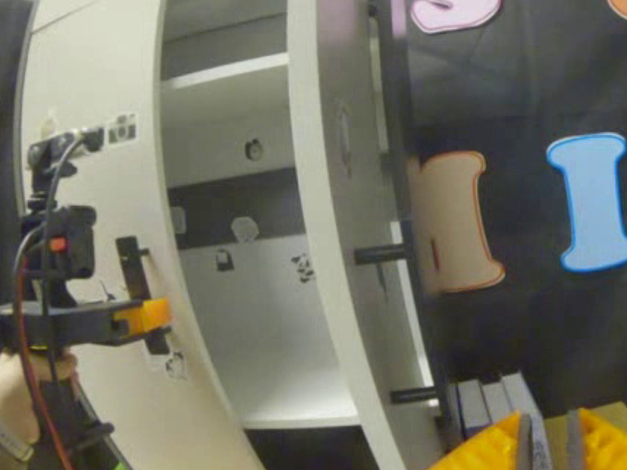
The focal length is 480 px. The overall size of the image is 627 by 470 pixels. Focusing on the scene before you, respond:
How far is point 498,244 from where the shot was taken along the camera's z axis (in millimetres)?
896

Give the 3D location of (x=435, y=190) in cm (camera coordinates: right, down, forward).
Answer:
(24.5, -10.3, 92.8)

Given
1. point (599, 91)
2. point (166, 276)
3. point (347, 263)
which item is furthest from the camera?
point (599, 91)

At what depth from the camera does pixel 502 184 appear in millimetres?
872

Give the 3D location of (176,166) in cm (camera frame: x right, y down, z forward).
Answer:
(-26.3, -13.1, 84.9)

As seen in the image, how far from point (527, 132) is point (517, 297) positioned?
389 millimetres

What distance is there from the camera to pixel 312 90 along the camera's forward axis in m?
0.218

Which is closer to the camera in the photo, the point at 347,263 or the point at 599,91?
the point at 347,263

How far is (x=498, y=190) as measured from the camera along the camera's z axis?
0.878 m

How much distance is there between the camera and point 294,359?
76.9cm

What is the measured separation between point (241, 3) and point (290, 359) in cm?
63.6

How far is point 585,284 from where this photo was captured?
2.766 ft

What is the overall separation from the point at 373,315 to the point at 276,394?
16.41 inches

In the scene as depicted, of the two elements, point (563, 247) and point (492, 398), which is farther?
point (563, 247)

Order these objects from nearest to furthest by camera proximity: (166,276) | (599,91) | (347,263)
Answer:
(347,263)
(166,276)
(599,91)

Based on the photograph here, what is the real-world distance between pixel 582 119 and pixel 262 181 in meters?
0.621

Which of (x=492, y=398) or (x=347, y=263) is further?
(x=492, y=398)

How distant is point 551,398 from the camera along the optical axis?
90.8cm

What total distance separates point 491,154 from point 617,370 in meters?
0.617

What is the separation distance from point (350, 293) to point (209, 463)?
526 mm

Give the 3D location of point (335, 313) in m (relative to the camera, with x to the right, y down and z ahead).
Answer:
(0.009, 0.042, 0.229)

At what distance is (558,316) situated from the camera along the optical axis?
87.5 centimetres

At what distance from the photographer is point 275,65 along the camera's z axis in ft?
1.702
